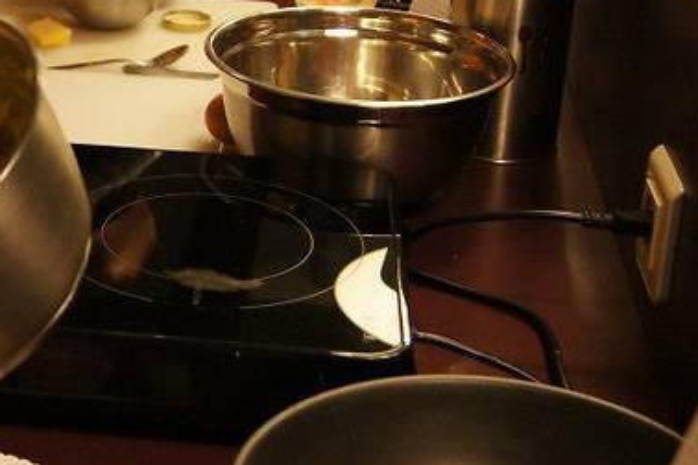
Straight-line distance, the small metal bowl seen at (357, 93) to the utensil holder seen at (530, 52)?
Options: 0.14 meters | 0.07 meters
0.14 meters

